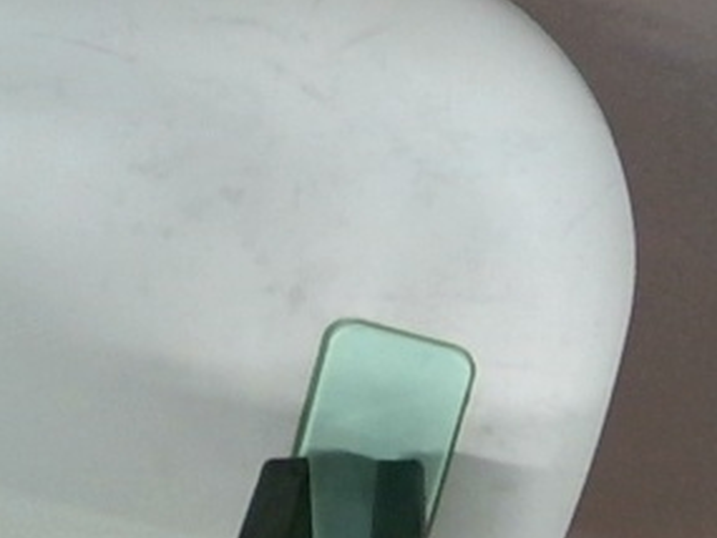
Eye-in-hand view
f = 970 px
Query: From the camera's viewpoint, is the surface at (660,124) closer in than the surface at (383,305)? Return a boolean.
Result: False
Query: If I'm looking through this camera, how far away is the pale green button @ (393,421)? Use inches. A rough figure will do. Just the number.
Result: 6
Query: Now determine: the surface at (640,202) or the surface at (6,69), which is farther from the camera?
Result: surface at (640,202)
